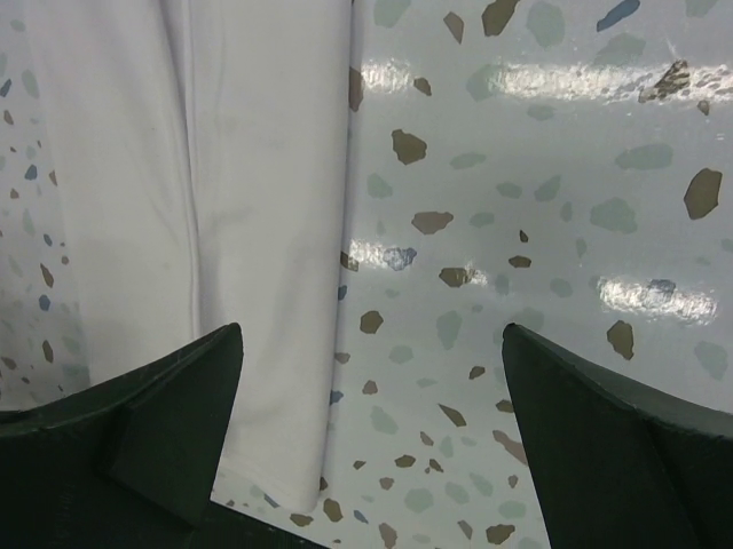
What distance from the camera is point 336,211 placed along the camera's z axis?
0.801ft

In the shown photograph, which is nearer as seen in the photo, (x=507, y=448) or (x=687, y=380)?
(x=687, y=380)

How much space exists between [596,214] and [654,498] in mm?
156

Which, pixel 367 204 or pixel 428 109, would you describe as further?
pixel 367 204

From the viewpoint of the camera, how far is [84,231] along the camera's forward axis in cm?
32.0

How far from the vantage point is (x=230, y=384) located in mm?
136

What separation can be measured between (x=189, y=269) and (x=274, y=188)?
0.088 meters

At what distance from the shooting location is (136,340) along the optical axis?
33.1 centimetres

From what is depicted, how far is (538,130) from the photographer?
199mm

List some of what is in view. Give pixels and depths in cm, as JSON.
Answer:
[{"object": "white t-shirt", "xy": [229, 172], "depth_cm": 26.2}]

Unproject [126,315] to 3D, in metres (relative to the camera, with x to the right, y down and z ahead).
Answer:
(-0.182, 0.025, 0.327)

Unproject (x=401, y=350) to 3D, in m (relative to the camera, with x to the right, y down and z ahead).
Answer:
(0.014, 0.039, 0.254)

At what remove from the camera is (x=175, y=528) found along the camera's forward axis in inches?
3.91

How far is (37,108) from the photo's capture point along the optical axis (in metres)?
0.304

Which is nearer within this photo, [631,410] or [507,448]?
[631,410]

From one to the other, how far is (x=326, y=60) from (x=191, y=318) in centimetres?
18.7

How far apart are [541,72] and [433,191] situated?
2.74 inches

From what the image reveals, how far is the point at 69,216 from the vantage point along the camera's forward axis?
321 millimetres
